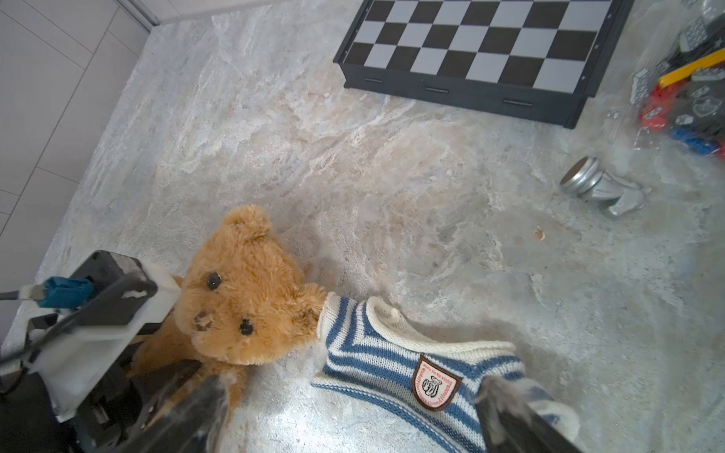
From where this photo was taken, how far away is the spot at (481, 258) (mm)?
238 millimeters

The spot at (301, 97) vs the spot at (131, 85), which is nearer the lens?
the spot at (301, 97)

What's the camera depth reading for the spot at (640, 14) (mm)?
263 millimeters

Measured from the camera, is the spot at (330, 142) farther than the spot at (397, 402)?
yes

